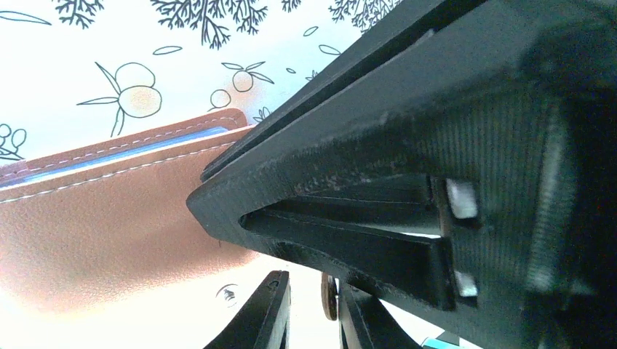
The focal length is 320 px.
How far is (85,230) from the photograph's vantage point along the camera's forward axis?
7.8cm

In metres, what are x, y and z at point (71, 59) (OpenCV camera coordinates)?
(-0.060, -0.028, 0.078)

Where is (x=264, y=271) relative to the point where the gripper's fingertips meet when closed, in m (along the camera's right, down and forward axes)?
(-0.018, 0.001, 0.019)

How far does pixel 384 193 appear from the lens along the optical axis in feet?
0.286

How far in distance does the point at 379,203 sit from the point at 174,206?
0.186 feet

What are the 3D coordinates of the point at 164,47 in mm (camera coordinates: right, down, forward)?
(-40, -35, 86)

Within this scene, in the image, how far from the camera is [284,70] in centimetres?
10.4

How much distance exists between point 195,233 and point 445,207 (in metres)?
0.073

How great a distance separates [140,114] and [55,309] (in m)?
0.057

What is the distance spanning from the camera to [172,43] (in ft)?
0.285

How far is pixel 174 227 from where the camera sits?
0.090 meters

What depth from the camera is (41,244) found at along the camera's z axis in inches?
2.93

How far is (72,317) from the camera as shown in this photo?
0.087m

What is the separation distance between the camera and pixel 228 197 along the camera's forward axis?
0.235 feet

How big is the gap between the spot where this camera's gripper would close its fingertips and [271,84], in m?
0.066

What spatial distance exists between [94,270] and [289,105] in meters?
0.068

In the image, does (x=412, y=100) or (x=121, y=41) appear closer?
(x=412, y=100)

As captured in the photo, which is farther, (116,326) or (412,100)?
(116,326)

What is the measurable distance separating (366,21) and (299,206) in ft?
0.236

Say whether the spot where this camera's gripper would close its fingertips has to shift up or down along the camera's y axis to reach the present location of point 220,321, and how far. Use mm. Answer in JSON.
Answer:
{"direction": "down", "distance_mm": 19}

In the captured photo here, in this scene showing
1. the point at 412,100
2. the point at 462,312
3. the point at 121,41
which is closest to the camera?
the point at 412,100

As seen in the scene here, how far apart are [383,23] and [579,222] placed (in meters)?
0.046

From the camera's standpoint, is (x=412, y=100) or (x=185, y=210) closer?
(x=412, y=100)

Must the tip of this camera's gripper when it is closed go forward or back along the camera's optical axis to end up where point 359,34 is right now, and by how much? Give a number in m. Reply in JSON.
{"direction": "forward", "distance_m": 0.018}

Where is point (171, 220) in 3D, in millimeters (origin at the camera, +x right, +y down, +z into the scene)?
(-39, 13, 88)

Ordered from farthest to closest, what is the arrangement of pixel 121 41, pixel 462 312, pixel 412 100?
pixel 121 41 > pixel 462 312 > pixel 412 100

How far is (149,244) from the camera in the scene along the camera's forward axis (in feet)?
0.288
